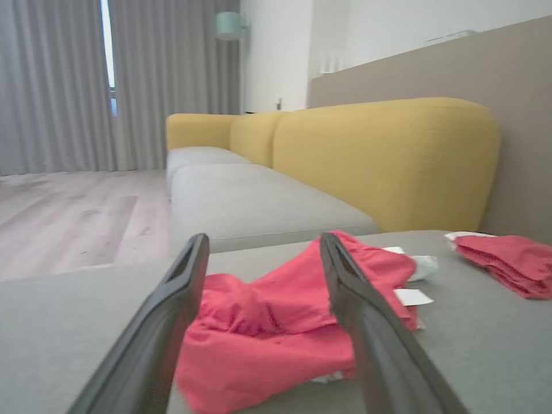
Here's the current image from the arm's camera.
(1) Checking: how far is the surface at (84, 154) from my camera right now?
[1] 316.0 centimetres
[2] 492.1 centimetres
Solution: 1
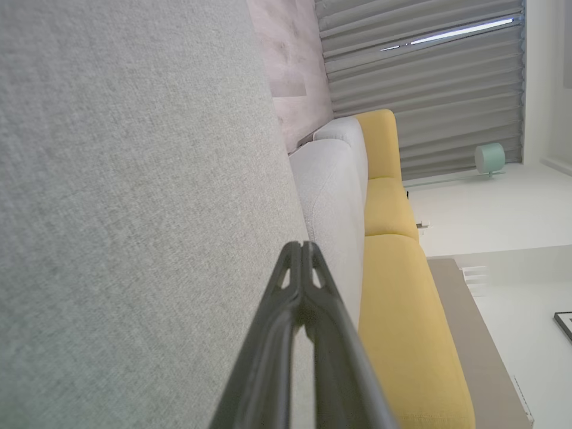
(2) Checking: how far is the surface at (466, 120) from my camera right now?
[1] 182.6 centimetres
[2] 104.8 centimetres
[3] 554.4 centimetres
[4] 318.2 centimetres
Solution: 4
